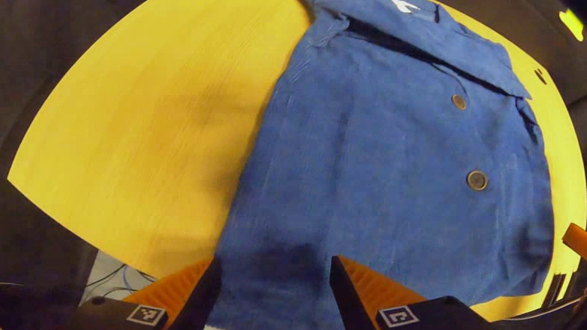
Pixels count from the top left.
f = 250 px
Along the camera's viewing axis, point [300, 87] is 0.252 m out.
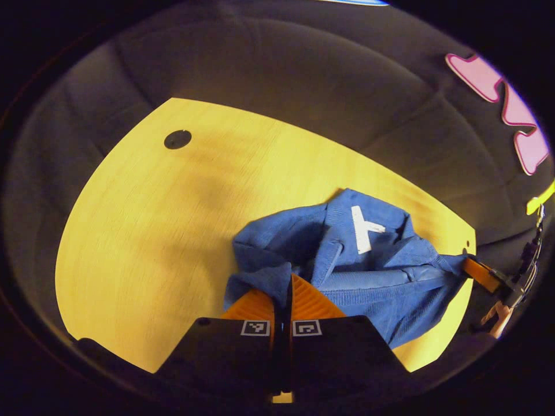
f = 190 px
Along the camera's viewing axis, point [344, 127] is 0.304 m out.
